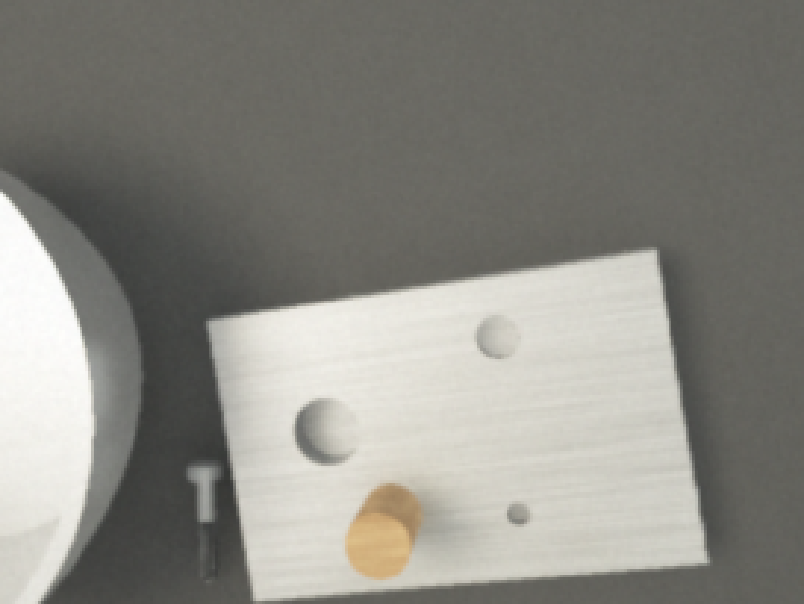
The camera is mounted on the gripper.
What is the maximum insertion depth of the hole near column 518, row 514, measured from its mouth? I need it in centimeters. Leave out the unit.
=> 0.6
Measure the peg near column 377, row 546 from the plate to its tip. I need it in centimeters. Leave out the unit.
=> 2.8
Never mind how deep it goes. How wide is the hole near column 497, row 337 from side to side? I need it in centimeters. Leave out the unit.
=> 1.3
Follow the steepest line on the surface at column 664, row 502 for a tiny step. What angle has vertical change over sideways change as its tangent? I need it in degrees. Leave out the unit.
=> 0
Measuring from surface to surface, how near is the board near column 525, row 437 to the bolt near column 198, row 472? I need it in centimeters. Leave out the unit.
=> 0.7
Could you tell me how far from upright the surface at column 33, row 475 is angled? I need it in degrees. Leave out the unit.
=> 90
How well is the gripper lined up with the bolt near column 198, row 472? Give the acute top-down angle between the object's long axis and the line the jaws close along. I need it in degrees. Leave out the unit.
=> 88
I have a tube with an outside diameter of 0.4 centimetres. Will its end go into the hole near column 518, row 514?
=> Yes.
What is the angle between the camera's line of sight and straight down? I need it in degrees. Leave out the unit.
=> 9
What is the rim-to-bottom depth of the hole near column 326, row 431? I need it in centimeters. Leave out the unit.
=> 1.3
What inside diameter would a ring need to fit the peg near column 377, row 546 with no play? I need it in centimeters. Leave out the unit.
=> 1.9
